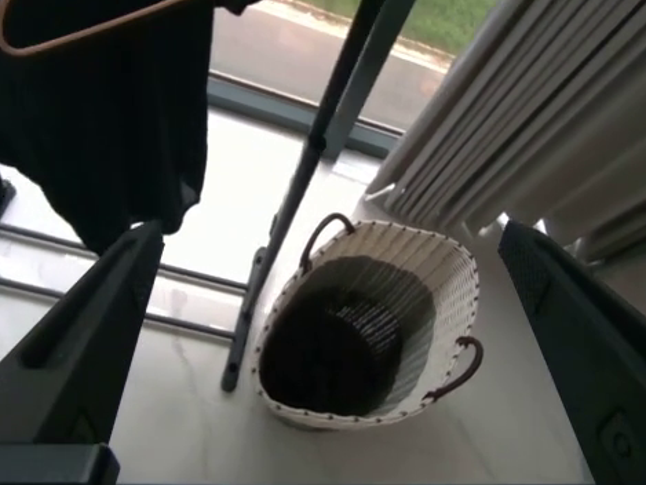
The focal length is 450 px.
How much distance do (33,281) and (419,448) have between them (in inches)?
43.46

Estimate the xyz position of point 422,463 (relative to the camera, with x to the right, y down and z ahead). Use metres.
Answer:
(0.261, 0.585, 1.188)

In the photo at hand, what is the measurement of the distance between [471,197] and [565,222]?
355 mm

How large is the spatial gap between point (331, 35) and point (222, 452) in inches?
46.49

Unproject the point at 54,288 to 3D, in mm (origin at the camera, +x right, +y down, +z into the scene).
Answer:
(-692, 119, 1104)

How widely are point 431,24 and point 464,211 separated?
54.3 cm

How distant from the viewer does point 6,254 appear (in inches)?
43.71

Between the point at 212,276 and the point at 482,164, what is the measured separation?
0.802 metres

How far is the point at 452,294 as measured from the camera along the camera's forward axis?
38.91 inches

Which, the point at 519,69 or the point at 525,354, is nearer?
the point at 519,69

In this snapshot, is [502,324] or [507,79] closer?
[507,79]

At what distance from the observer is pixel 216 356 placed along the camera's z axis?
3.804 ft

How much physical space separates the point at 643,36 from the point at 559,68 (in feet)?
0.475

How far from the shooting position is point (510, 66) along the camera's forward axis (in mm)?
994

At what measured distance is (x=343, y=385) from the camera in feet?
3.913

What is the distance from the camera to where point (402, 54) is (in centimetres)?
129.7

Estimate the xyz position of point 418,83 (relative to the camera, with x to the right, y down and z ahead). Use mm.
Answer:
(289, -486, 1387)

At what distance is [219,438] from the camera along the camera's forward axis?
3.543 feet

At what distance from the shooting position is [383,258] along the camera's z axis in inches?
40.67

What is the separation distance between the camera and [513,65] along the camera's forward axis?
99.1 centimetres

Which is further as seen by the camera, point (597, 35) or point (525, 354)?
point (525, 354)
